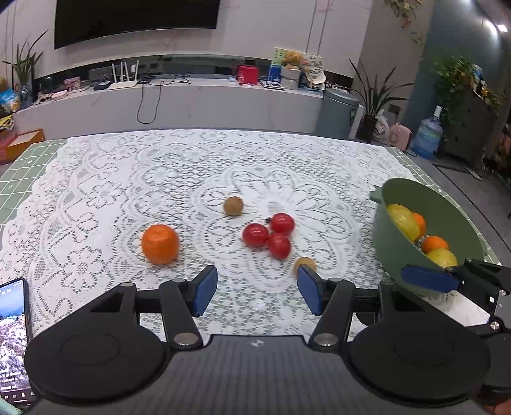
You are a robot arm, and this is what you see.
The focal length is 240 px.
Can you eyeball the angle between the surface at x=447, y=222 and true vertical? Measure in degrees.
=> 16 deg
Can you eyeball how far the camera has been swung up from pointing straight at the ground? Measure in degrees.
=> 50 deg
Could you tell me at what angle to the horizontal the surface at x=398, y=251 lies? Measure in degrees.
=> 77 deg
